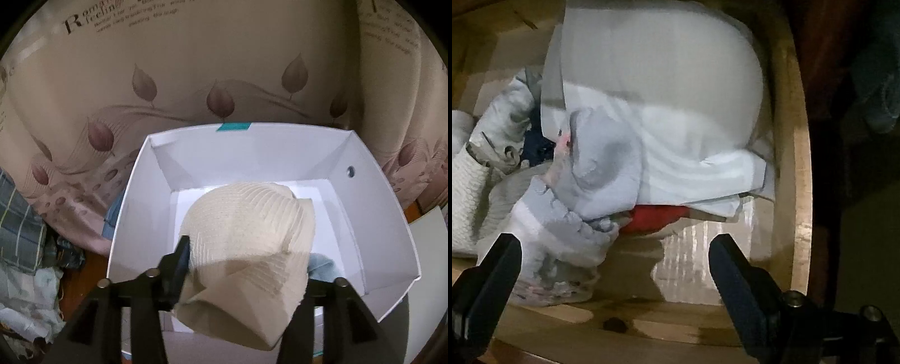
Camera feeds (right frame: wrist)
The grey garment at (x=602, y=163) and the open wooden drawer at (x=796, y=169) are 11.2 centimetres apart.
The camera is separated from the open wooden drawer at (x=796, y=169) by 17.2 centimetres.
The distance of the point at (x=533, y=335) from the cream knit at (x=459, y=203) is about 13.2 centimetres.
The camera sees the cream knit at (x=459, y=203) at a depth of 19.2 centimetres.
Comparing the point at (x=730, y=144) with the grey garment at (x=602, y=163), the object at greater depth is the point at (x=730, y=144).
In this image, the depth of the point at (x=533, y=335) is roughly 12.6 centimetres.
Depth comparison of the point at (x=488, y=270) and the point at (x=788, y=153): the farther is the point at (x=788, y=153).
